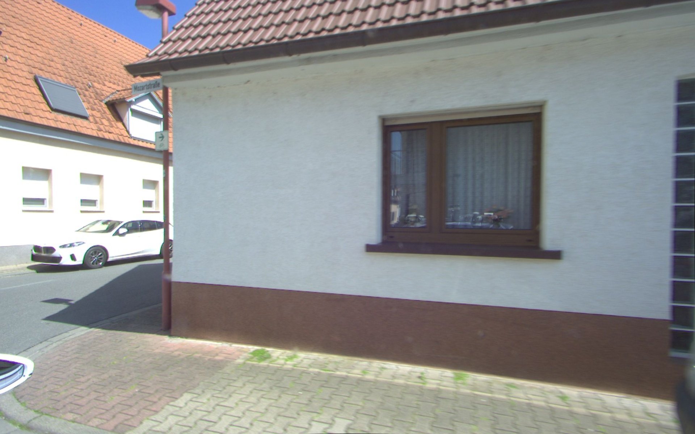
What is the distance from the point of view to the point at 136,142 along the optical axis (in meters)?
14.4

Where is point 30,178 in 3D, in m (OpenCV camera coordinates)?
(-10.02, -1.36, 11.24)

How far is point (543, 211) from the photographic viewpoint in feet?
11.1

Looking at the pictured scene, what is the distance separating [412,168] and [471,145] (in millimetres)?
681

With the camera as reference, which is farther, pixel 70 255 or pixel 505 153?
pixel 70 255

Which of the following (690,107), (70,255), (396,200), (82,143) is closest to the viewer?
(690,107)

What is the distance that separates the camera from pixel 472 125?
11.7ft

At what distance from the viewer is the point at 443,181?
3.71 m

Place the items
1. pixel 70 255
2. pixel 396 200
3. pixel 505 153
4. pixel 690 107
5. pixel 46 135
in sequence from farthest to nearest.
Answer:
pixel 46 135 > pixel 70 255 > pixel 396 200 > pixel 505 153 > pixel 690 107

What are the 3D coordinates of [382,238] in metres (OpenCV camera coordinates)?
(0.38, 0.16, 3.83)

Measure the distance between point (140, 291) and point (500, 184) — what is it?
273 inches

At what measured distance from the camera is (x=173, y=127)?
4487 mm

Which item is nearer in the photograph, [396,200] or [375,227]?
[375,227]

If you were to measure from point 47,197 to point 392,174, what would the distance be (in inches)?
516

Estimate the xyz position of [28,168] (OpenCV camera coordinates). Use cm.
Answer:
(-1015, -169, 1129)

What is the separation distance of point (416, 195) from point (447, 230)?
67 centimetres

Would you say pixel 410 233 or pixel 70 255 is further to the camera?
pixel 70 255

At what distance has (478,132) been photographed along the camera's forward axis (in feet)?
12.6

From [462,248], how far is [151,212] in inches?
597

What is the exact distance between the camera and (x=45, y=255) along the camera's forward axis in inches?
394

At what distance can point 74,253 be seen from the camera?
9.90 metres

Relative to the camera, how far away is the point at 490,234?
11.6ft

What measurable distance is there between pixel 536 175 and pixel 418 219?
1279mm
